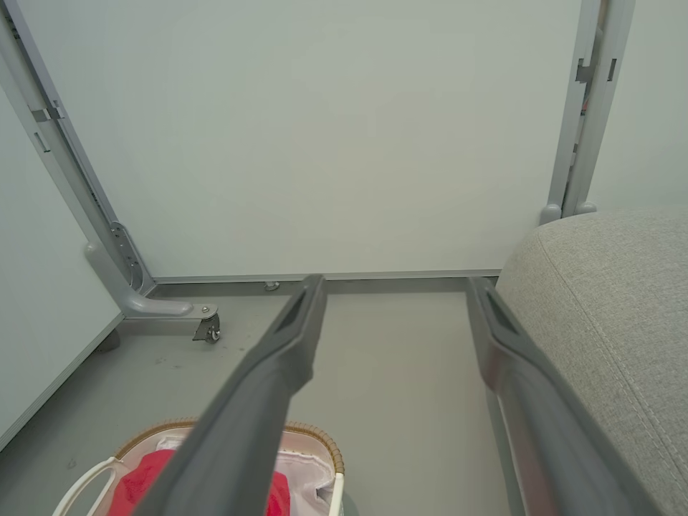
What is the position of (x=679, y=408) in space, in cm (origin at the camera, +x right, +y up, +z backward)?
(21.8, -9.9, -20.0)

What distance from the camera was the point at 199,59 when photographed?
63.4 centimetres

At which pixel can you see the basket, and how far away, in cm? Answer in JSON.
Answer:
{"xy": [316, 438], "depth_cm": 42.7}

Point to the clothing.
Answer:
(140, 481)

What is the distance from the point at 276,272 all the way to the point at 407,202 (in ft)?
1.184

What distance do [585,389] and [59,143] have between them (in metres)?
0.932

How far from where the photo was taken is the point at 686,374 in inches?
8.27

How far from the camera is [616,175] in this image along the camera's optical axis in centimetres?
61.3

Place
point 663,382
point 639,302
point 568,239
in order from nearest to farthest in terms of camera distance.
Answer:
point 663,382
point 639,302
point 568,239

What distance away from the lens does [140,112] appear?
2.300 ft

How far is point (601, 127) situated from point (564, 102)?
87 mm

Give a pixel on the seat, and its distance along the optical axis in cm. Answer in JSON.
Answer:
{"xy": [685, 309], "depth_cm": 24.6}

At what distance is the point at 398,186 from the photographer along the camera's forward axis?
0.702m

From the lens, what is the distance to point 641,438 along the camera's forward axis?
20.6 centimetres

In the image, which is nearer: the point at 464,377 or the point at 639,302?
the point at 639,302

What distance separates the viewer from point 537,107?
0.582 m

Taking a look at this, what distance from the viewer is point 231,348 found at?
78.8 centimetres

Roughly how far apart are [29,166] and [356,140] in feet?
1.838

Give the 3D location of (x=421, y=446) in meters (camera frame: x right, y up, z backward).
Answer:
(0.122, -0.296, -0.539)
